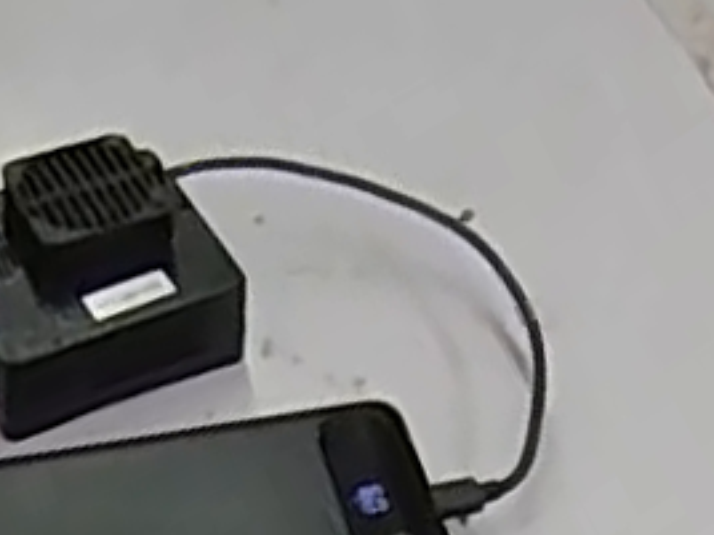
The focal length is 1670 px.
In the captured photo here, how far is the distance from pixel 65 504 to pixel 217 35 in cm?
25.8

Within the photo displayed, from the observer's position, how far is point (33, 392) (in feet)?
1.580

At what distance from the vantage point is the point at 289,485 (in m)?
0.448

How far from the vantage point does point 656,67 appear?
65.2 cm

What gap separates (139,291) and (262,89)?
160mm

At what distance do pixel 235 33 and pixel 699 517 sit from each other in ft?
0.900

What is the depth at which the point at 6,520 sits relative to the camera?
435 millimetres

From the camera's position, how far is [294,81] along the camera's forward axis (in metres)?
0.632

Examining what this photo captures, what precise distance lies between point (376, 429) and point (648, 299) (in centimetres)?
12.9

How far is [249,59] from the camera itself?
638 mm

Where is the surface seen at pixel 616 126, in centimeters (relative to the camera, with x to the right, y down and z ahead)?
(9.7, -5.3, 62.1)

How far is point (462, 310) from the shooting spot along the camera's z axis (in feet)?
1.729

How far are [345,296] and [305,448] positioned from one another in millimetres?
92

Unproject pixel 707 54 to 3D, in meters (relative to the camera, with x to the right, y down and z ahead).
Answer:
(0.142, -0.086, 0.667)

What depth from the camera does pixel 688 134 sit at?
62.2cm

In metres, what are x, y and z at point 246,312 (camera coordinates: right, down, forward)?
(-0.034, 0.014, 0.522)

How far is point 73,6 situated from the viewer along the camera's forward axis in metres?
0.652

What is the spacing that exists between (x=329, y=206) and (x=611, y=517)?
14.5cm
